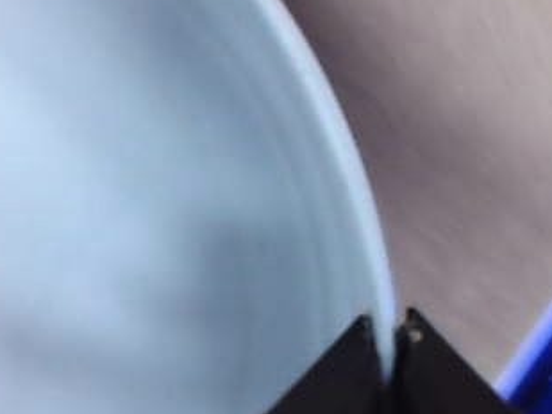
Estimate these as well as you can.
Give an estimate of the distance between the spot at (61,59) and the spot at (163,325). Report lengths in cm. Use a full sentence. The distance of the spot at (61,59) from the spot at (163,325) is about 6.1 centimeters.
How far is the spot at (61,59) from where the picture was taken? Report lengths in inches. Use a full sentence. The spot at (61,59) has a depth from the camera of 6.9 inches.
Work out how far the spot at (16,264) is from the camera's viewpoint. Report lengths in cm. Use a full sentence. The spot at (16,264) is at a depth of 19.4 centimeters.
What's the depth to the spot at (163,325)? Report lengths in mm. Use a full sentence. The distance between the lens and the spot at (163,325) is 184 millimeters.
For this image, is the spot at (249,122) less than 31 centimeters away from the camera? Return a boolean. True
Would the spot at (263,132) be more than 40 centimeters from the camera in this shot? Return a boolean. False
